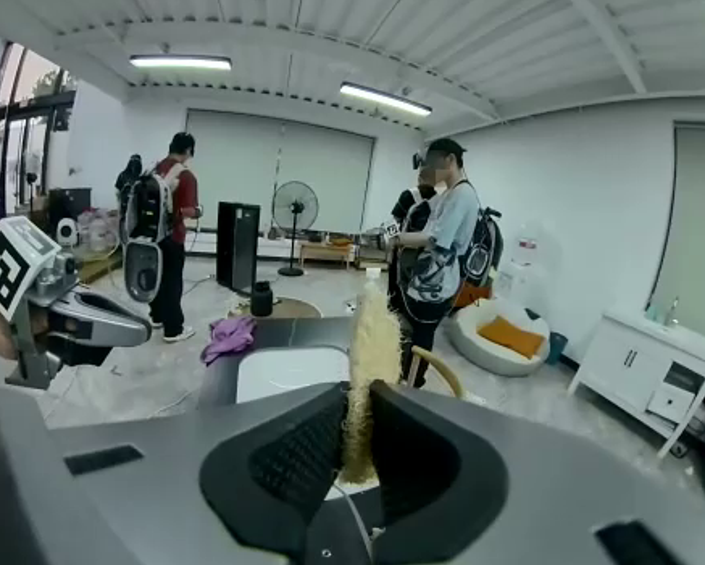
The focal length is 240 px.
the surface at column 236, row 126 camera depth: 12.0 ft.
the surface at column 305, row 83–the surface at column 507, row 115 distance: 9.4 ft.
straight-line distance the surface at column 262, row 310 to the surface at column 236, row 126: 13.0 ft.
estimated 3D distance, the surface at column 421, row 125 to the surface at column 268, row 63: 9.4 ft.
sensor-to-surface at column 507, row 115 distance: 7.7 ft.
farther from viewpoint the surface at column 421, row 125 vs the surface at column 305, row 83: The surface at column 421, row 125.
which farther the surface at column 262, row 310 vs the surface at column 268, row 63: The surface at column 268, row 63.
